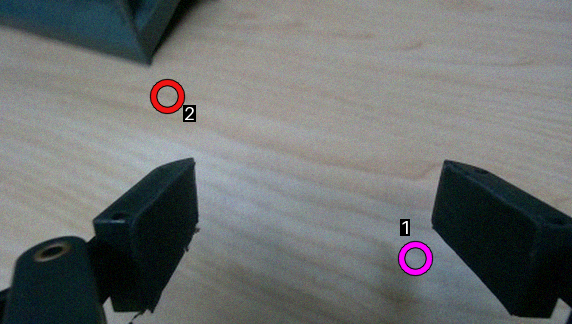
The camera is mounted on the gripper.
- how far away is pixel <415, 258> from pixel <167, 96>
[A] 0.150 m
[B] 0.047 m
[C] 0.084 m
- A
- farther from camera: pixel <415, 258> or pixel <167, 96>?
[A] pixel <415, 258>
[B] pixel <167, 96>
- B
